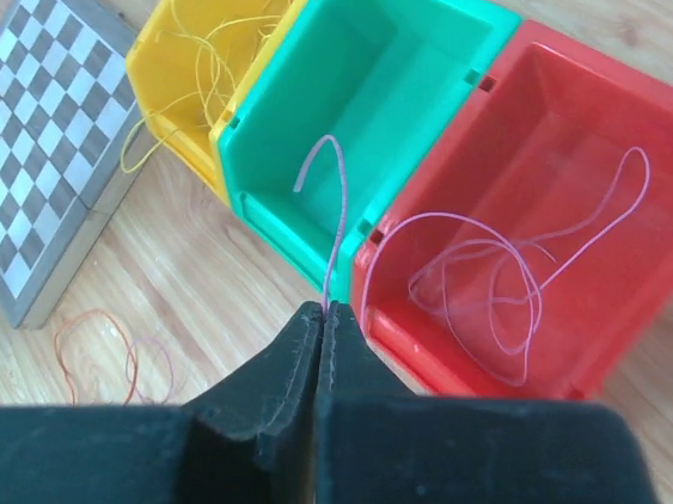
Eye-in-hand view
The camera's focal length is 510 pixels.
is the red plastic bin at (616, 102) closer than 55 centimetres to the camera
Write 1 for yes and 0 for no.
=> 1
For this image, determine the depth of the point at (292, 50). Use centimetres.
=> 29.9 centimetres
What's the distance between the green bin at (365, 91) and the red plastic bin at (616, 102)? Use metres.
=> 0.172 metres
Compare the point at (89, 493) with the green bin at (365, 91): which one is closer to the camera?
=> the point at (89, 493)
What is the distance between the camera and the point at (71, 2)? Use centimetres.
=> 51.2 centimetres
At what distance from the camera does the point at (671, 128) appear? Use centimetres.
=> 21.8 centimetres
